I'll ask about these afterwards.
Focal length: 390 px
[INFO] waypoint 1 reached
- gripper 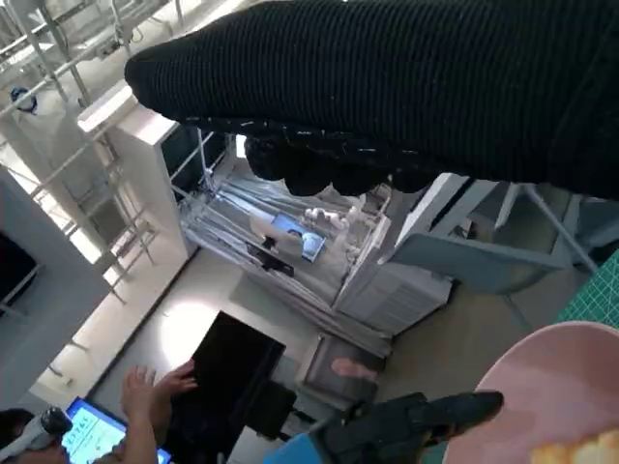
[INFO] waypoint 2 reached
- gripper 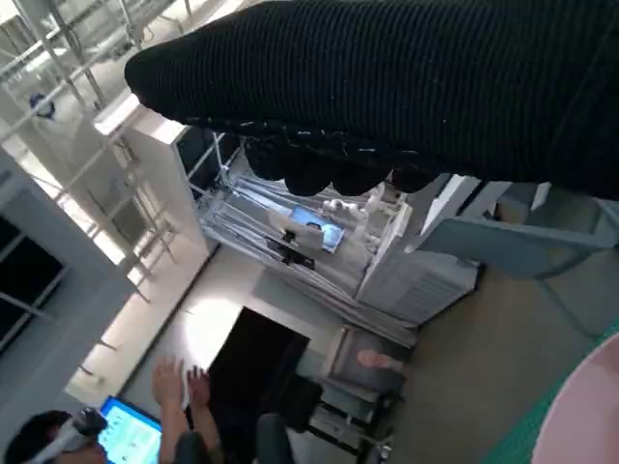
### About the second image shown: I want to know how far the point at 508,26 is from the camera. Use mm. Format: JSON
{"value_mm": 57}

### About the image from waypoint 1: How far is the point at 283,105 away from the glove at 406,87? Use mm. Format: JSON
{"value_mm": 26}

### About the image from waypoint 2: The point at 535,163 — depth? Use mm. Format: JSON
{"value_mm": 63}

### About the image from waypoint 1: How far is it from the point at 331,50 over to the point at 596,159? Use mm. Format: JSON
{"value_mm": 53}

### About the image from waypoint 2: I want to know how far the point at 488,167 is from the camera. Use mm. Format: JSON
{"value_mm": 66}

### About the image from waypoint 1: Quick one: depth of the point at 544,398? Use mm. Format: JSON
{"value_mm": 282}

